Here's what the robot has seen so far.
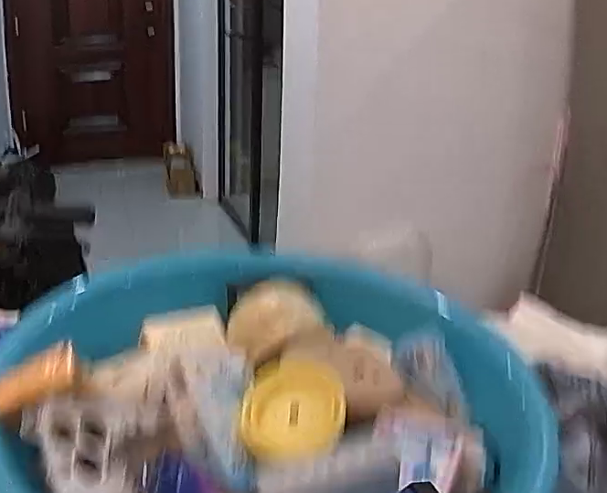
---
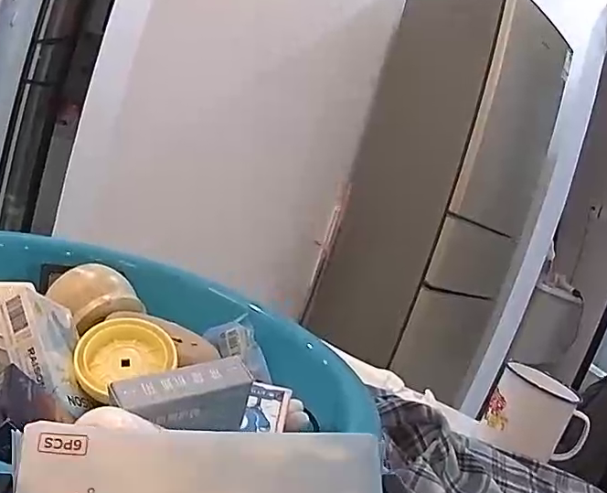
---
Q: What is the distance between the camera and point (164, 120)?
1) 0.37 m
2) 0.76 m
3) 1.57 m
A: 3) 1.57 m
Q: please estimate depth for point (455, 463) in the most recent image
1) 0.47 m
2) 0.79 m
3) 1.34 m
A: 1) 0.47 m
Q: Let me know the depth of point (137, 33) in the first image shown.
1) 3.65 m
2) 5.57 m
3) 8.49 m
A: 1) 3.65 m
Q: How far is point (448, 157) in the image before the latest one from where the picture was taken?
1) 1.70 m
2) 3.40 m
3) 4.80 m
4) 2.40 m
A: 1) 1.70 m
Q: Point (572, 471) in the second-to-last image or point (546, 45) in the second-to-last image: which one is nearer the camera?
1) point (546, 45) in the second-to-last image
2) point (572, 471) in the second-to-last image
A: 2) point (572, 471) in the second-to-last image
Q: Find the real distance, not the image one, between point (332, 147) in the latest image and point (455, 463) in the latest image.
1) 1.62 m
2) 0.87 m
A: 1) 1.62 m
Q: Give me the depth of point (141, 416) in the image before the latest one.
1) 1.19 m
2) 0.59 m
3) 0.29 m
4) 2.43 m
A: 3) 0.29 m
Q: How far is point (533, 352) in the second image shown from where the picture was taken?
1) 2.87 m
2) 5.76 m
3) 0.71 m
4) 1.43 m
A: 1) 2.87 m
